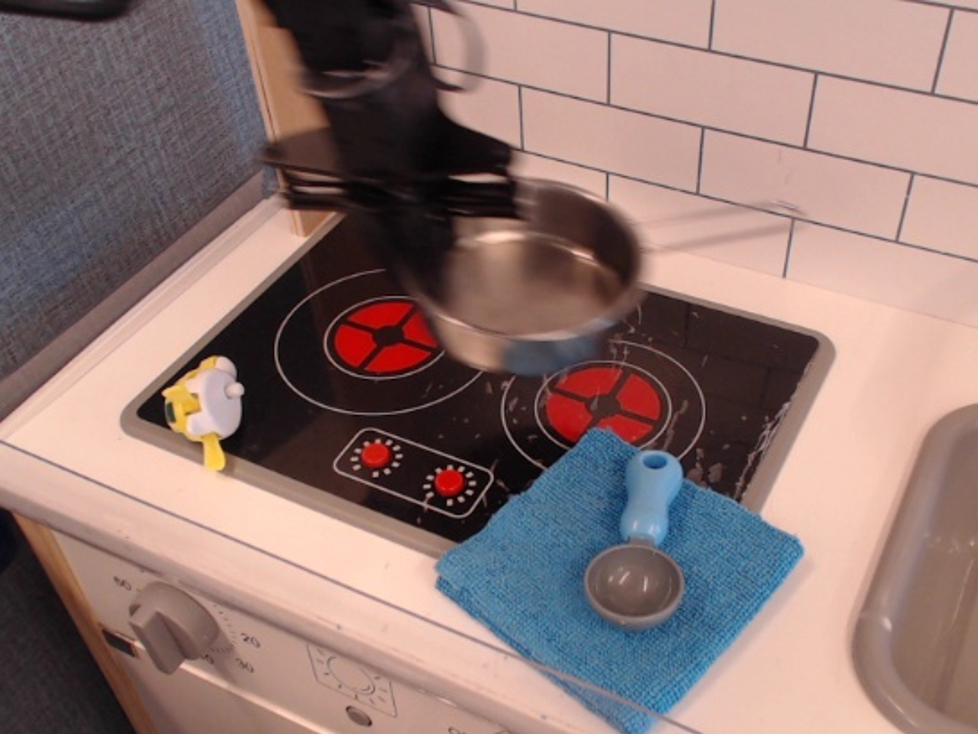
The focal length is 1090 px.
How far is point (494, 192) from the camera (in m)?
0.426
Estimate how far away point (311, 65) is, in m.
0.373
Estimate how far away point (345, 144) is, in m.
0.404
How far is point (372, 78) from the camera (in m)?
0.374
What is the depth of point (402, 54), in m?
0.379
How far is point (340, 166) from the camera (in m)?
0.419
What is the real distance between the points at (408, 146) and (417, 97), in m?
0.021
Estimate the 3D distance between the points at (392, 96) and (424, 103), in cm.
3.4
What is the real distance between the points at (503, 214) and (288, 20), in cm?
11.0
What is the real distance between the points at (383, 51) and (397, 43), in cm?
1.3
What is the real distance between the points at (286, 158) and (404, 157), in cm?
5.3
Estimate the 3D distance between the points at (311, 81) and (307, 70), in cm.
0.4
